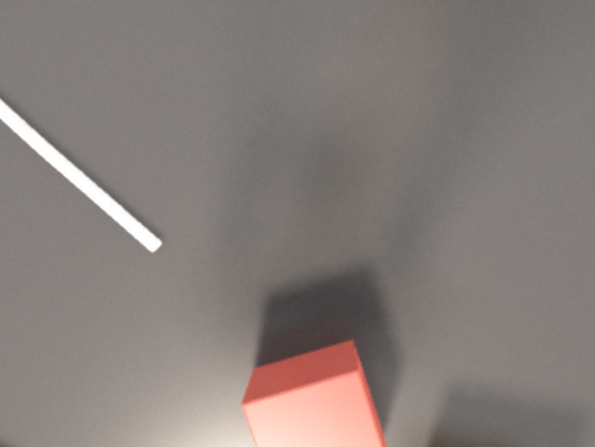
<question>Find out if the block at (316,428) is farther than 40 cm from the camera</question>
<answer>No</answer>
<question>Say how far the block at (316,428) is from the point at (91,249).</question>
<answer>Looks like 8.3 cm.</answer>
<question>please estimate depth for the point at (470,21)</question>
<answer>Estimated at 18.3 cm.</answer>
